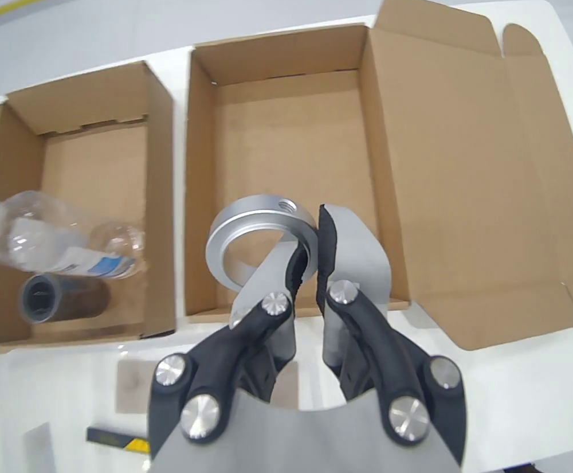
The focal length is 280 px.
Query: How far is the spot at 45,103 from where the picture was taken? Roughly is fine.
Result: That's 358 millimeters.
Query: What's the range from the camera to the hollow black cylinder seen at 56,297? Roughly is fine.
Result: Roughly 285 millimeters.
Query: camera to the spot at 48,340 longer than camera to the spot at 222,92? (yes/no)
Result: No
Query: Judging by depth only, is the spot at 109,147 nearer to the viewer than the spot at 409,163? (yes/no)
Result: No
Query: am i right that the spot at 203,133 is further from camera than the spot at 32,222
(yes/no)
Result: Yes
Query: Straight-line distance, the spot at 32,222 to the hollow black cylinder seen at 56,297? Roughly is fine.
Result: My estimate is 105 millimeters.
